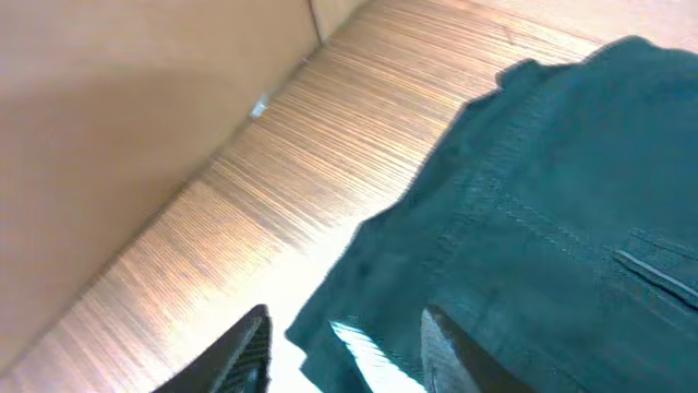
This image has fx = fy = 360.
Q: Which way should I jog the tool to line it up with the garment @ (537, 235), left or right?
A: right
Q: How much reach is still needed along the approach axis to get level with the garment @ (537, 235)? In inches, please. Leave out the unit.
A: 2.7
